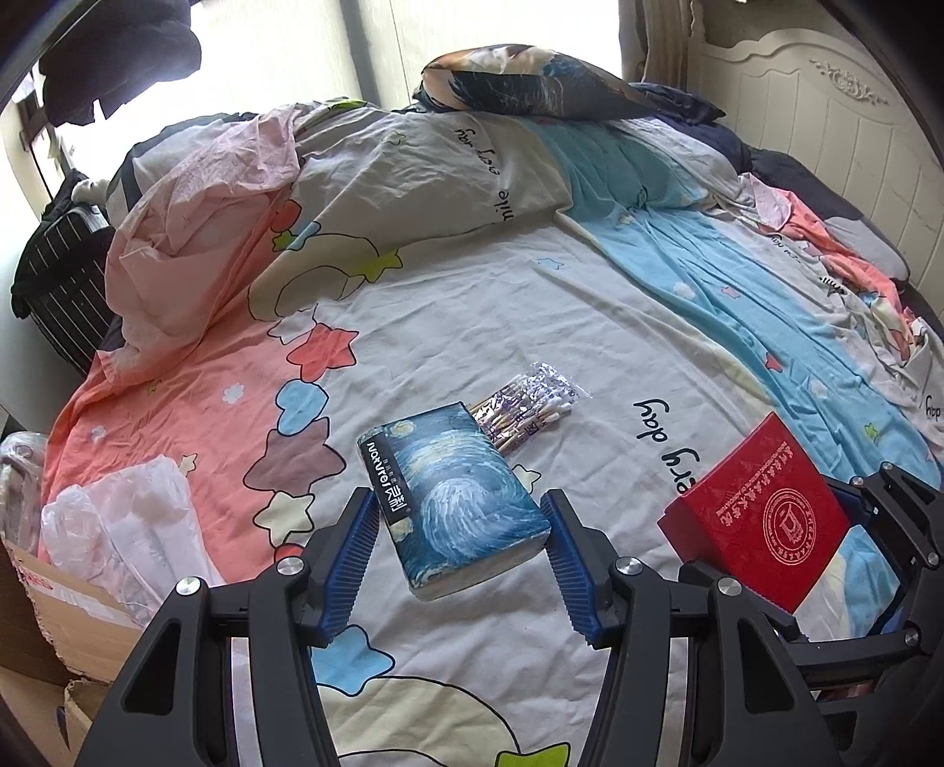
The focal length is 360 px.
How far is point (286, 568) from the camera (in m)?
0.073
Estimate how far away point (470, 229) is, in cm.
43.6
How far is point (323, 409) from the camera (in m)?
0.316
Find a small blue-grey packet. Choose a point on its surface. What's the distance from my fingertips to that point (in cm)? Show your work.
Where the fingertips would meet: pixel (457, 499), depth ≈ 13.1 cm
Small blue-grey packet: pixel (464, 520), depth ≈ 10.3 cm
Ahead = object depth - fingertip depth = 10.3 - 13.1 = -2.8 cm
Right of the fingertips ≈ 0.2 cm
Down from the fingertips ≈ -0.1 cm
Total distance = √(ahead² + right² + down²) = √((-2.8)² + 0.2² + (-0.1)²) = 2.8 cm
